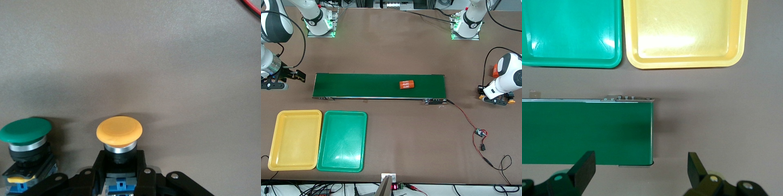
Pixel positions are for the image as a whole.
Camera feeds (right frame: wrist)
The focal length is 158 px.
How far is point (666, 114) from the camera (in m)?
0.412
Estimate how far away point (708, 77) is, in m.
0.391
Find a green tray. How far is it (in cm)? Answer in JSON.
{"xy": [571, 63], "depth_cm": 36.7}
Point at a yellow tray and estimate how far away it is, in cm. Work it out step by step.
Pixel: (685, 63)
Endpoints: (625, 34), (745, 34)
Span in the image = 745 − 625 = 120 px
Actual span ≈ 26.6 cm
Depth = focal length × actual span ÷ span in the image = 158 × 26.6 ÷ 120 = 35.0 cm
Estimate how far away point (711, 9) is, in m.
0.360
